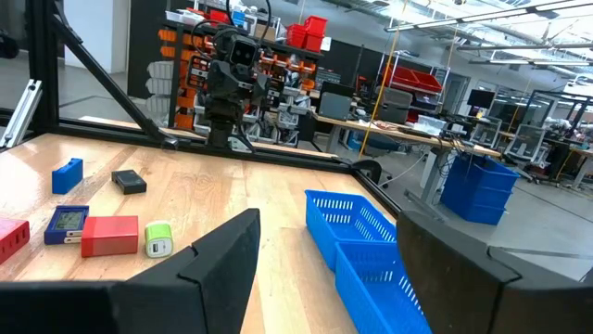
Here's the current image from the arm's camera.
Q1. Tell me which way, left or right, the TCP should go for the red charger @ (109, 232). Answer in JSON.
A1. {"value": "left"}

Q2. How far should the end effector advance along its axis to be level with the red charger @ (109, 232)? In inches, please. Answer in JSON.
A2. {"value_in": 7.6}

